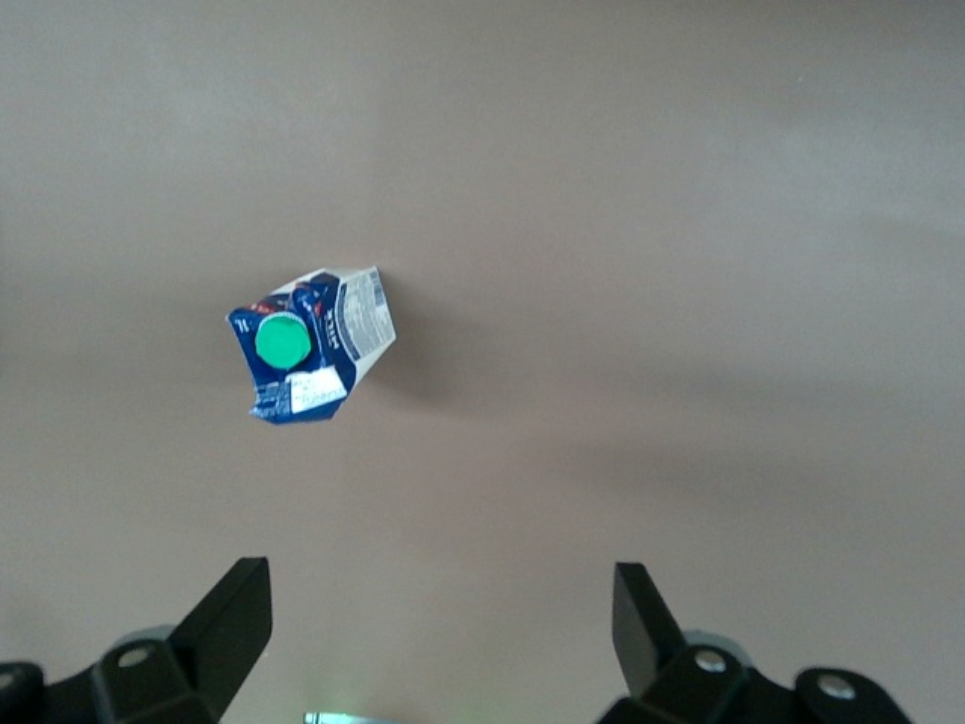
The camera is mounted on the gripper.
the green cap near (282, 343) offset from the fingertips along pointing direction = 0.201 meters
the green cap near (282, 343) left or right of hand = left
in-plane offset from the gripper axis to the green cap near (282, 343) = 0.112 meters to the left, 0.050 meters up
